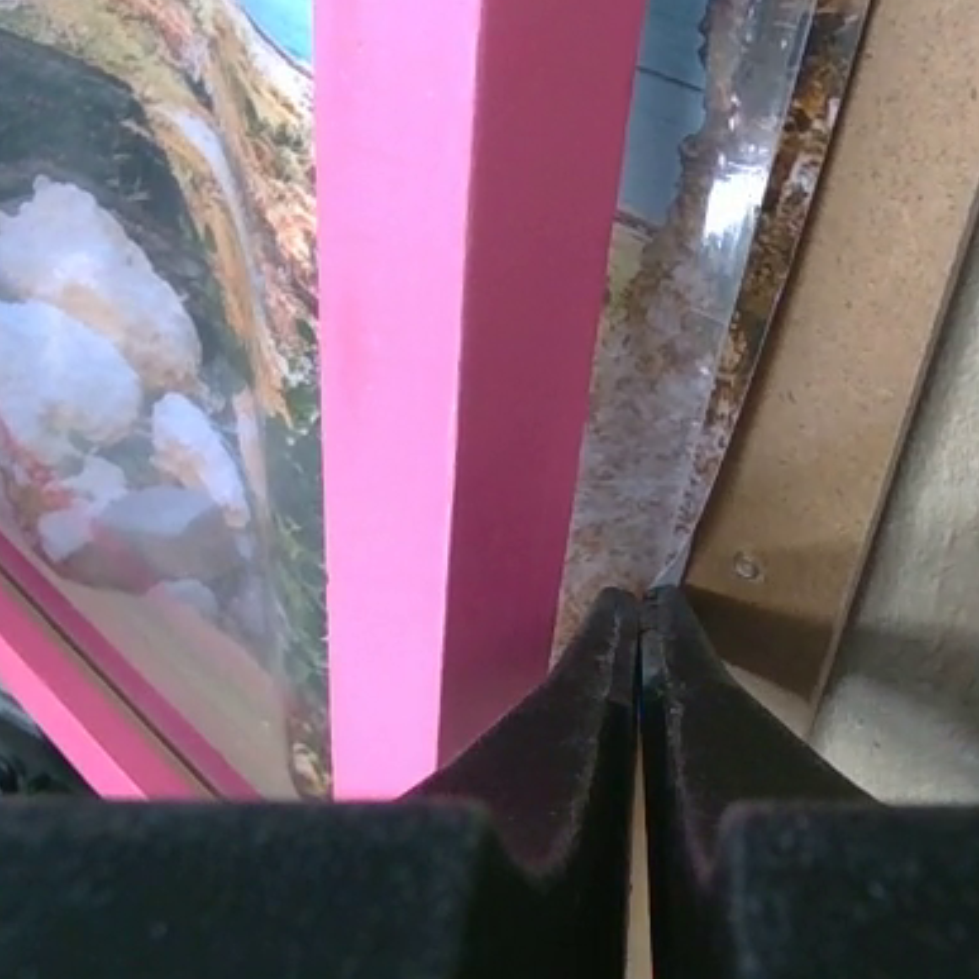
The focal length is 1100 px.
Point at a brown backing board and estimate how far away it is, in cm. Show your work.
Position in the image: (820, 390)
Opposite edges: (805, 242), (949, 289)
Apparent size = sqrt((949 - 805)^2 + (289 - 242)^2) = 151 px
True size: about 1.6 cm
Distance = focal length * true size / apparent size = 1100 * 1.6 / 151 = 11.7 cm
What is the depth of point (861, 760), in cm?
14.6
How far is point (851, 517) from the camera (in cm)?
12.5
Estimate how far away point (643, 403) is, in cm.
13.4
